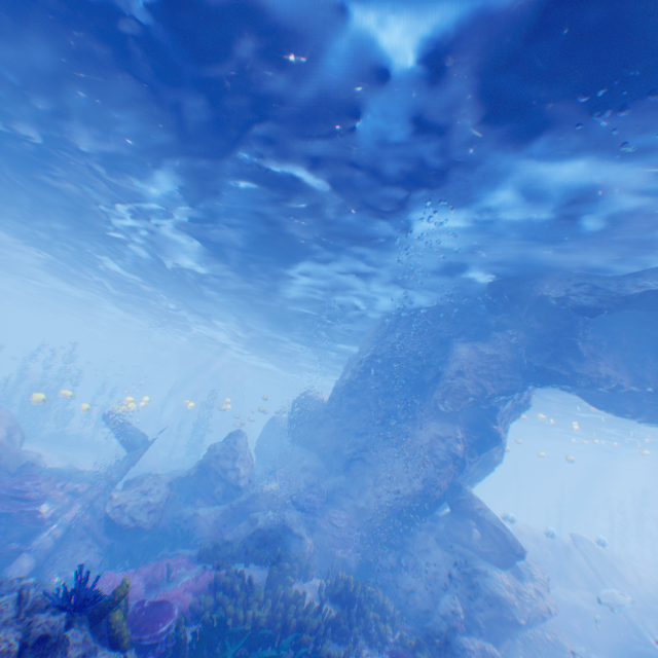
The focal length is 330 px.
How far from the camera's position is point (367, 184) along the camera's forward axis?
9047mm

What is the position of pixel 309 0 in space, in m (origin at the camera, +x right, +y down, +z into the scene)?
(-0.32, -5.44, 5.45)

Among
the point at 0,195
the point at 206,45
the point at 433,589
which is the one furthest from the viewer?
the point at 0,195

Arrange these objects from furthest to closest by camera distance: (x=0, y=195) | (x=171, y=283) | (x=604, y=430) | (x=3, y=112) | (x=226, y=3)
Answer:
(x=604, y=430) > (x=171, y=283) > (x=0, y=195) > (x=3, y=112) > (x=226, y=3)

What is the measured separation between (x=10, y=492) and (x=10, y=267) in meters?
26.4

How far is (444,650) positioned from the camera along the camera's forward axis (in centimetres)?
975

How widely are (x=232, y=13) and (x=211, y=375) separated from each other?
47.2 meters

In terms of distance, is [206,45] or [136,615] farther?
[206,45]

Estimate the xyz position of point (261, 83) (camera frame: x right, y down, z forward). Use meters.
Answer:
(-1.44, -5.23, 7.02)

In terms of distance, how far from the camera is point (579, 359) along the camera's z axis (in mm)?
11500

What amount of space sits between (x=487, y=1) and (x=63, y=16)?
811 centimetres

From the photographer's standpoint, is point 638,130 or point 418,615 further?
point 418,615

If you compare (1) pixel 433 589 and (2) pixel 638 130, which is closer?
(2) pixel 638 130

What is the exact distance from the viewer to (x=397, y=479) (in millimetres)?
14133

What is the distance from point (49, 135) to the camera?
10.3 metres

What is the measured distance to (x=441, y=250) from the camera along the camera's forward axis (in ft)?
36.3

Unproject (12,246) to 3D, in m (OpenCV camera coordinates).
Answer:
(-21.26, -5.57, 22.12)

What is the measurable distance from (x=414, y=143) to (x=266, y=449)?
22366 mm

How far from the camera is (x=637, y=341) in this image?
1117 cm

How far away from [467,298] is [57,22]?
1436 cm

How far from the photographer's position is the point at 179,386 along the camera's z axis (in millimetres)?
51312

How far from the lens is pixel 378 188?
909 centimetres

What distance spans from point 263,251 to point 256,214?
8.62 feet
